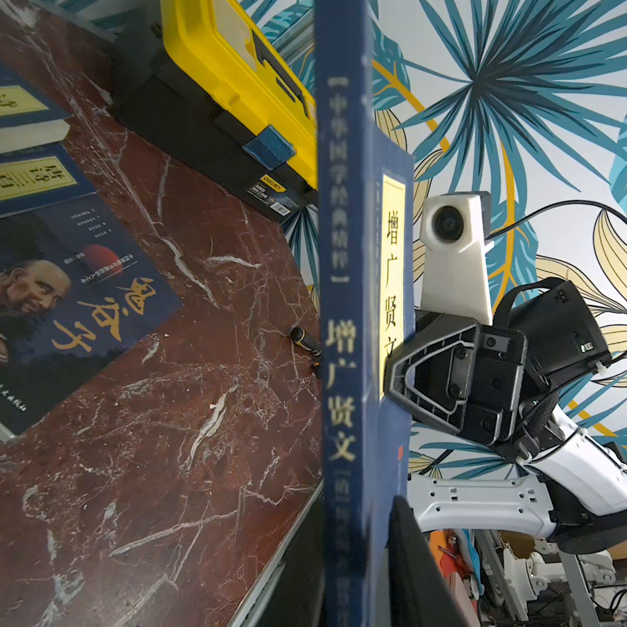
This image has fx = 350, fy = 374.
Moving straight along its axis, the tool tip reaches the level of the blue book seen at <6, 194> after 26.8 cm.
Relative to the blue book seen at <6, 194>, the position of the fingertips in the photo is lower.
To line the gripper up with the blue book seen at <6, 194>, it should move 32.1 cm to the left and 3.4 cm up.
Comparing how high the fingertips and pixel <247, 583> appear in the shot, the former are higher.
